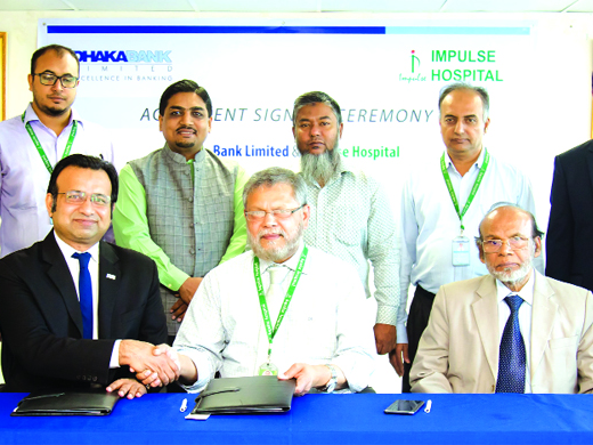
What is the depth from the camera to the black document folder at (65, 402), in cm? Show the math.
Edge pixels: (17, 404), (116, 403)
Real size across the line of sight ≈ 26.7 cm
Size in the image = √((116 - 17)² + (404 - 403)²) = 99 px
Focal length ≈ 620 px
Distance from the camera = focal length · real size / size in the image = 620 · 26.7 / 99 = 167.2 cm
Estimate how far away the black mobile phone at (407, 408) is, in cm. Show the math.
Edge pixels: (384, 411), (425, 403)
Real size across the line of sight ≈ 11.3 cm
Size in the image = √((425 - 384)² + (411 - 403)²) = 42 px
Distance from the camera = focal length · real size / size in the image = 620 · 11.3 / 42 = 166.8 cm
